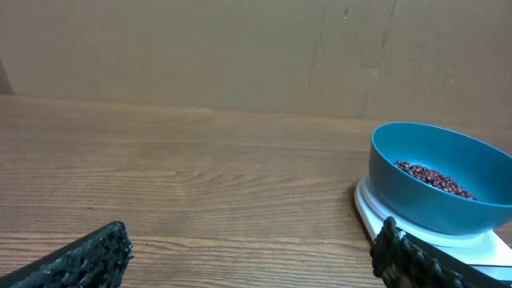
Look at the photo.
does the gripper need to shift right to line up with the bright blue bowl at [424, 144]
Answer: yes
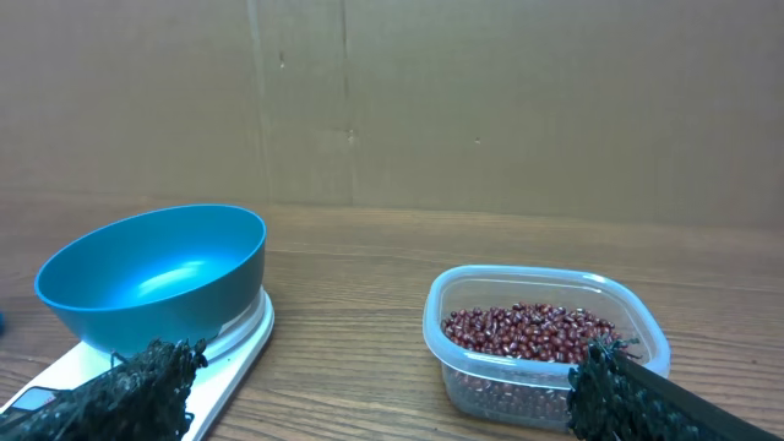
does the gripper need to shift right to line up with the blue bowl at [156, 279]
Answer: no
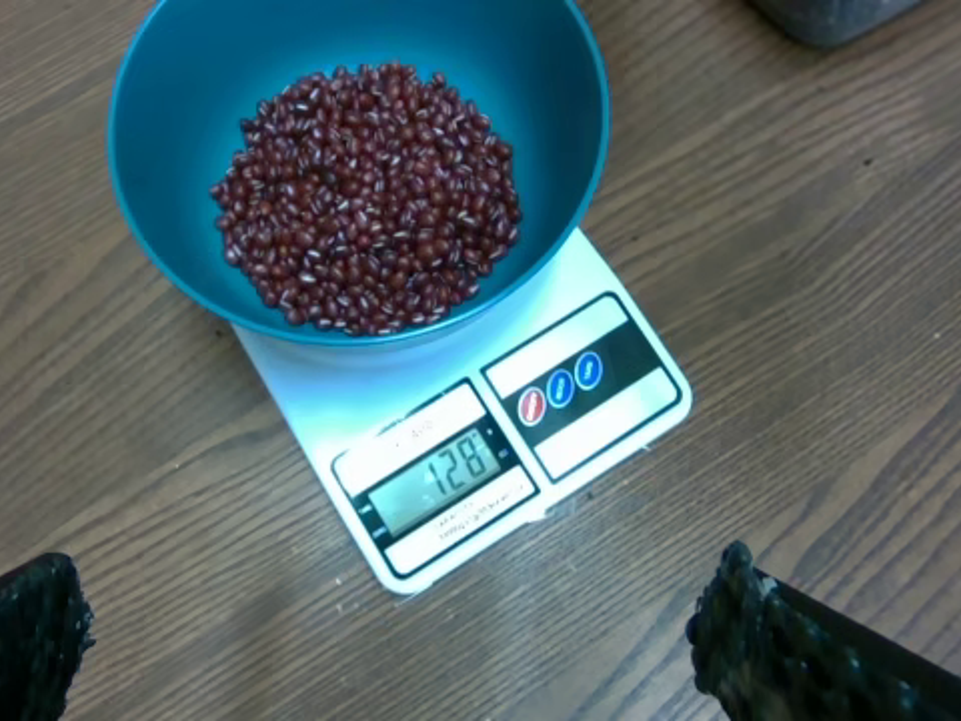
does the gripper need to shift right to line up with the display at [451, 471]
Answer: yes
